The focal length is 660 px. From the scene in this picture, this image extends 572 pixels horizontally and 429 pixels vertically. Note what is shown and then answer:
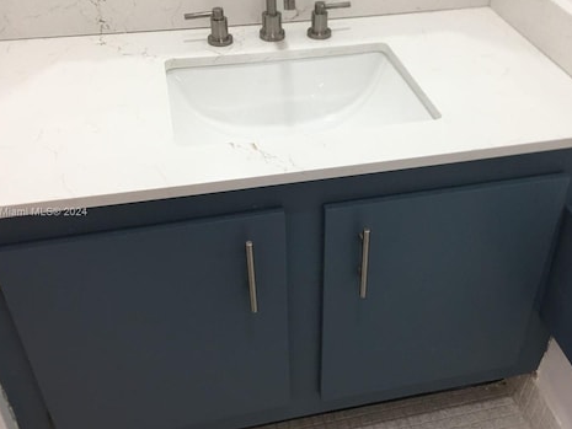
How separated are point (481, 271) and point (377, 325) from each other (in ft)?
0.76

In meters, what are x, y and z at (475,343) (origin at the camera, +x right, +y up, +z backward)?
(0.40, -0.28, -1.40)

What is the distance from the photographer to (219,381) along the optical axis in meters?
1.32

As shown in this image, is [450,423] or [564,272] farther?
[450,423]

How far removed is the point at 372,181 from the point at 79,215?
1.55 feet

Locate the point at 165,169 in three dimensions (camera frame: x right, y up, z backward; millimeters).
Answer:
(-186, 70, -1036)

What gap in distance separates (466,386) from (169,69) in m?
1.06

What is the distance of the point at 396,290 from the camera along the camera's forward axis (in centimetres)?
126

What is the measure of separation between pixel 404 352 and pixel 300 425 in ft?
1.28

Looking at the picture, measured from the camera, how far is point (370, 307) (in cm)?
128

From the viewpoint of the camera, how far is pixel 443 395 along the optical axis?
1666 millimetres

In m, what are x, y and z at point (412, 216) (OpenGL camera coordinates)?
(0.22, 0.00, -1.16)

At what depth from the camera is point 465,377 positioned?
149cm

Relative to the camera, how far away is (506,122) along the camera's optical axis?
114cm

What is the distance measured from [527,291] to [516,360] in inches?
8.7

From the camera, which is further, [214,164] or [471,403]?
[471,403]

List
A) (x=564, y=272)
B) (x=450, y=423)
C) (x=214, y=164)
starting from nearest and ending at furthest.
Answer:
(x=214, y=164), (x=564, y=272), (x=450, y=423)

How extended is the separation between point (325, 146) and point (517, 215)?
1.30ft

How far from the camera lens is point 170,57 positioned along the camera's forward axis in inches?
53.2

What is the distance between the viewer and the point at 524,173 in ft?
3.83

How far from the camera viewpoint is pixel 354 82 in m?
1.43

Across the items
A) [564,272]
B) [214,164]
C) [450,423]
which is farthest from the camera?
[450,423]
